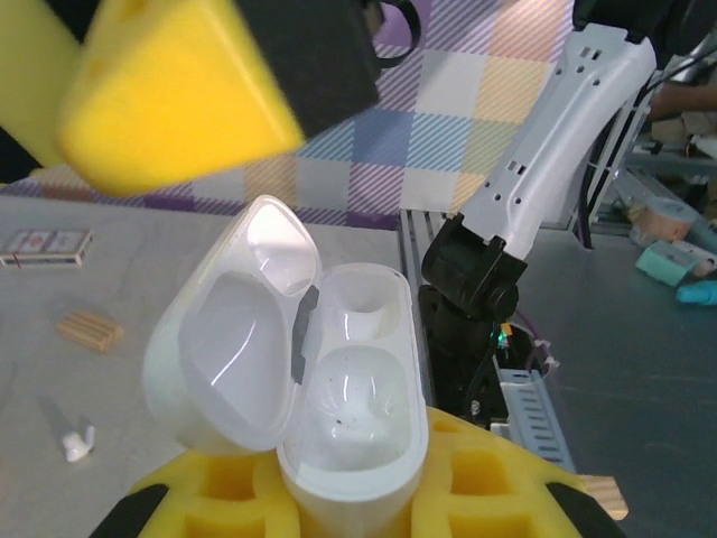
From this vantage point, how far off is the spot at (254, 73), in cm? 7.3 centimetres
How far is the spot at (627, 330) from me, looking through this camera, in cm? 54.8 centimetres
Please determine whether the spot at (180, 257) is closer to the camera than the spot at (35, 360). No
Of the spot at (682, 418) and the spot at (344, 34), which lies nearer to the camera? The spot at (344, 34)
what is distance of the spot at (660, 428) to the camera
I need it in cm. 43.1 centimetres
how far apart the spot at (627, 330) and the spot at (254, 73)
I need it in cm. 60.8 centimetres
